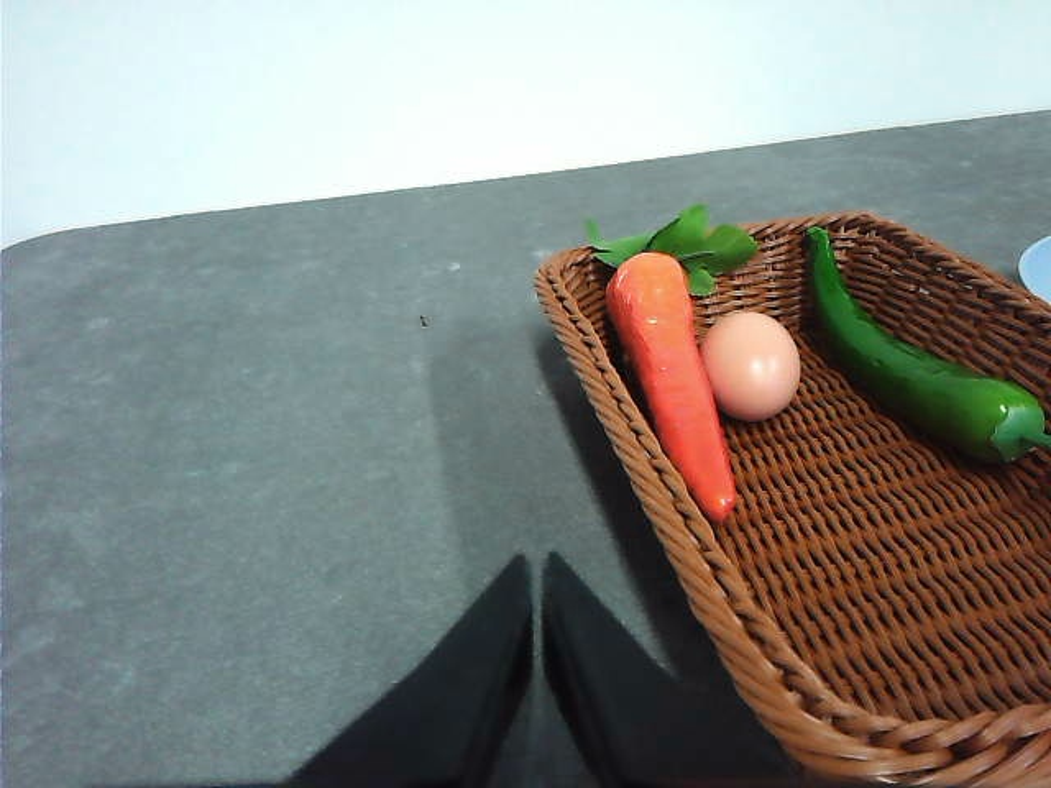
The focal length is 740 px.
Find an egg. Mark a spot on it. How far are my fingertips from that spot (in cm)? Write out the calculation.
Where the fingertips would meet: at (543, 574), depth ~ 12.3 cm
Egg: at (749, 352), depth ~ 32.6 cm
Forward = object depth - fingertip depth = 32.6 - 12.3 = 20.3 cm
Right of the fingertips ~ 9.2 cm
Down from the fingertips ~ -4.8 cm
Straight-line distance = sqrt(forward**2 + right**2 + down**2) = sqrt(20.3**2 + 9.2**2 + (-4.8)**2) = 22.8 cm
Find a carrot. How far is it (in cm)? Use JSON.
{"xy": [647, 296], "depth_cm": 34.1}
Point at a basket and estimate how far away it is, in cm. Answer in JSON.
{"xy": [871, 590], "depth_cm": 25.9}
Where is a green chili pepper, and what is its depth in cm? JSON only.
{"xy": [987, 417], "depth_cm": 28.7}
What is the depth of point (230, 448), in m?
0.38
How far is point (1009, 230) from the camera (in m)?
0.53
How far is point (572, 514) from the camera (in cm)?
31.7
